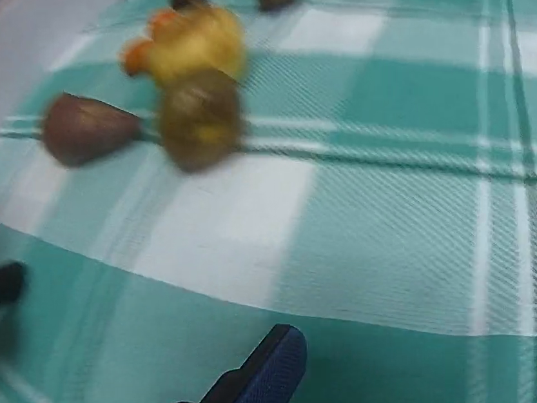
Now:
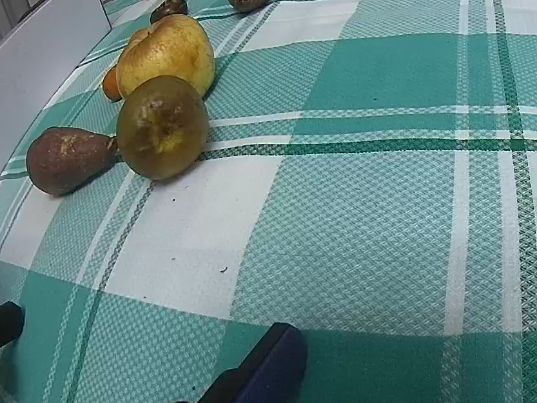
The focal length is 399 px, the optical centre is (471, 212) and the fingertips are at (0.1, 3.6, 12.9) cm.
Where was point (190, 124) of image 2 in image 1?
[231, 119]
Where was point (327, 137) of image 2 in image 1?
[359, 149]
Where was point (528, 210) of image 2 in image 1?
out of view
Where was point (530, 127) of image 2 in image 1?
out of view
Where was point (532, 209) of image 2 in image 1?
out of view
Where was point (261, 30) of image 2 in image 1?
[292, 34]
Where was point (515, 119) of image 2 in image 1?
[528, 155]
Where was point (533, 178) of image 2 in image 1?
out of view
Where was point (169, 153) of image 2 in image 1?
[207, 144]
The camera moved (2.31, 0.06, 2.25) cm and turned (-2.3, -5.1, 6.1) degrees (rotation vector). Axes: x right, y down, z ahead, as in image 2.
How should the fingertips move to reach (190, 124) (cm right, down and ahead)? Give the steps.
Same point in image 1: (231, 119)
Lens distortion: too large to triangulate
Depth by eye ~ 13.9 cm
Right of the camera ~ -12.3 cm
Down from the camera ~ -3.9 cm
Offset = (right, down, depth) - fingertips = (-12.3, -3.9, 13.9) - (0.1, 3.6, 12.9) = (-12.4, -7.5, 1.0) cm
If I closed now, would that point be between the fingertips? no
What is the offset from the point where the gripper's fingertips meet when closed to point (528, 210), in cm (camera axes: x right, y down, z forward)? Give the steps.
Same point in image 1: out of view, so can't triangulate
Depth by eye ~ 13.9 cm
Right of the camera = (x - centre x) * depth / focal length = (528 - 471) * 13.9 / 399 = 2.0 cm
Down from the camera = (y - centre y) * depth / focal length = (210 - 212) * 13.9 / 399 = -0.1 cm
Offset = (right, down, depth) - fingertips = (2.0, -0.1, 13.9) - (0.1, 3.6, 12.9) = (1.9, -3.7, 1.0) cm
If I closed now, would that point be between the fingertips? no
